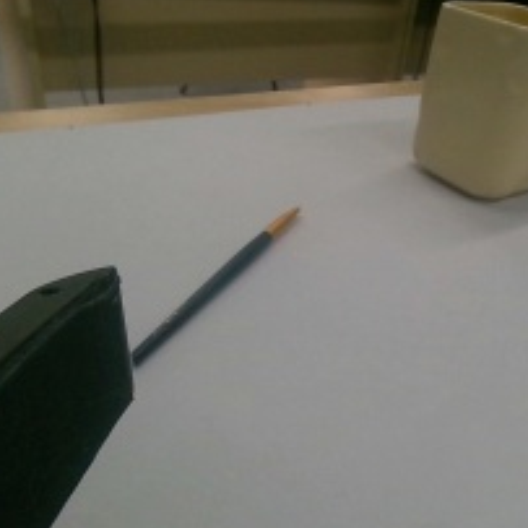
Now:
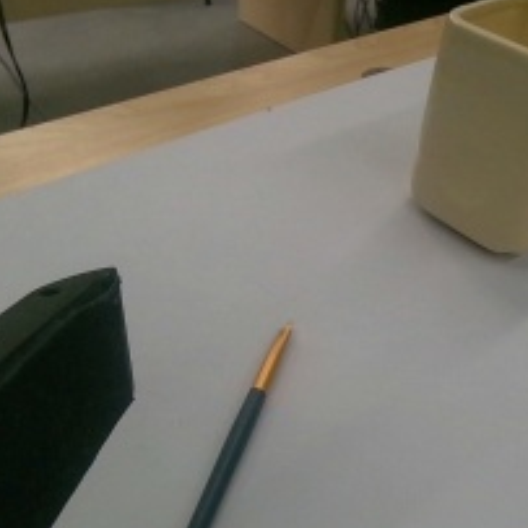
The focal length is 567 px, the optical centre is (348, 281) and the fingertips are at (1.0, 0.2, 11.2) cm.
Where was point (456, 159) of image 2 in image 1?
[446, 116]
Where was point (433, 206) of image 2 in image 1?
[427, 161]
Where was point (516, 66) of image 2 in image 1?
[488, 30]
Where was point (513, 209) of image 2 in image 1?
[487, 155]
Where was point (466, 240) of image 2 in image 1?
[454, 189]
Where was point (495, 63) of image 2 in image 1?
[474, 31]
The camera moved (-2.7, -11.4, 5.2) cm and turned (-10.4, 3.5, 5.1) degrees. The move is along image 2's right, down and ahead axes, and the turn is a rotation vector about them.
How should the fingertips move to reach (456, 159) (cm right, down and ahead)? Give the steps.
In image 1: (446, 116)
Lens distortion: small
With the camera's turn undone = (446, 116) rotated by (10.4, -3.5, -5.1) degrees = (396, -9)
Disparity in y = -9 − 159 = -168 px
Pixels from centre = -9 − 281 = -290 px
Depth = (focal length × move down − pixels from centre × move ahead) / disparity = (567 × (-11.4) − (-290) × 5.2) / (-168) = (-6463.8 − (-1508)) / (-168) = -4955.8 / (-168) = 29.5 cm
Right of the camera = (x − centre x) × depth / focal length = (456 − 348) × 29.5 / 567 = 5.6 cm
Down from the camera = (y − centre y) × depth / focal length = (159 − 281) × 29.5 / 567 = -6.3 cm
Offset = (right, down, depth) − fingertips = (5.6, -6.3, 29.5) − (1.0, 0.2, 11.2) = (4.6, -6.5, 18.3) cm
Is that point where the fingertips would close? no
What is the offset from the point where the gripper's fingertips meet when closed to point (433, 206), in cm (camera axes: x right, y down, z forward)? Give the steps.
In image 1: (427, 161)
Lens distortion: small
With the camera's turn undone = (427, 161) rotated by (10.4, -3.5, -5.1) degrees = (379, 44)
Disparity in y = 44 − 206 = -162 px
Pixels from centre = 44 − 281 = -237 px
Depth = (focal length × move down − pixels from centre × move ahead) / disparity = (567 × (-11.4) − (-237) × 5.2) / (-162) = (-6463.8 − (-1232.4)) / (-162) = -5231.4 / (-162) = 32.3 cm
Right of the camera = (x − centre x) × depth / focal length = (433 − 348) × 32.3 / 567 = 4.8 cm
Down from the camera = (y − centre y) × depth / focal length = (206 − 281) × 32.3 / 567 = -4.3 cm
Offset = (right, down, depth) − fingertips = (4.8, -4.3, 32.3) − (1.0, 0.2, 11.2) = (3.8, -4.5, 21.1) cm
Is that point where the fingertips would close? no
